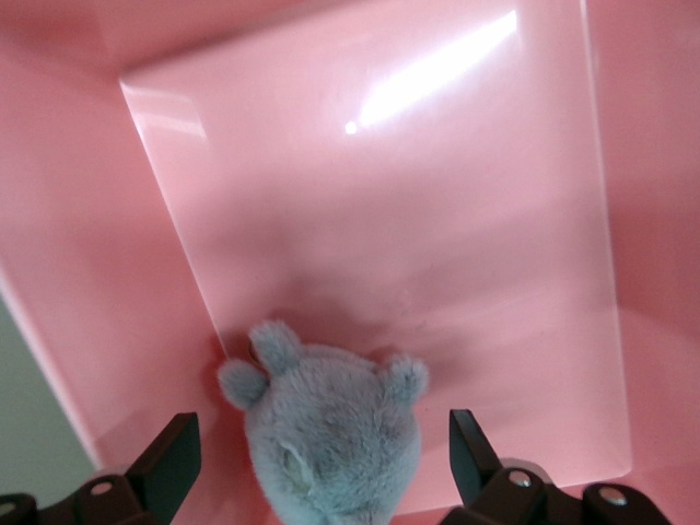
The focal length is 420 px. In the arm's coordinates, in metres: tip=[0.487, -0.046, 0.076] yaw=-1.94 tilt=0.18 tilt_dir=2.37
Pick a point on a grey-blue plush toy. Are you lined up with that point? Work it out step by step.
Grey-blue plush toy: pixel (334, 434)
Spot straight below the gripper: (337, 353)
Gap right in the image: about 0.001 m
Gap up in the image: about -0.024 m
Image right, in the arm's axes = (cos(yaw), sin(yaw)) = (cos(-1.94), sin(-1.94)) = (-0.361, -0.933)
Image up, in the arm's axes = (-sin(yaw), cos(yaw)) = (0.933, -0.361)
Move = gap right * image right + gap up * image up = 0.001 * (-0.361, -0.933) + (-0.024) * (0.933, -0.361) = (-0.023, 0.008) m
Target = tip + move = (0.487, -0.046) + (-0.023, 0.008) = (0.464, -0.038) m
Distance to move = sqrt((-0.023)^2 + 0.008^2) = 0.024 m
Lined up (within 0.02 m)? 0.024 >= 0.02, so no
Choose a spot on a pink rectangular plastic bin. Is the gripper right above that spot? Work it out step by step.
Pink rectangular plastic bin: pixel (453, 183)
Spot straight below the gripper: (337, 353)
Gap right in the image: about 0.058 m
Gap up in the image: about 0.083 m
Image right, in the arm's axes = (cos(yaw), sin(yaw)) = (cos(-1.94), sin(-1.94)) = (-0.361, -0.933)
Image up, in the arm's axes = (-sin(yaw), cos(yaw)) = (0.933, -0.361)
Move = gap right * image right + gap up * image up = 0.058 * (-0.361, -0.933) + 0.083 * (0.933, -0.361) = (0.057, -0.084) m
Target = tip + move = (0.487, -0.046) + (0.057, -0.084) = (0.544, -0.130) m
Distance to move = sqrt(0.057^2 + (-0.084)^2) = 0.102 m
Lined up (within 0.02 m)? 0.102 >= 0.02, so no
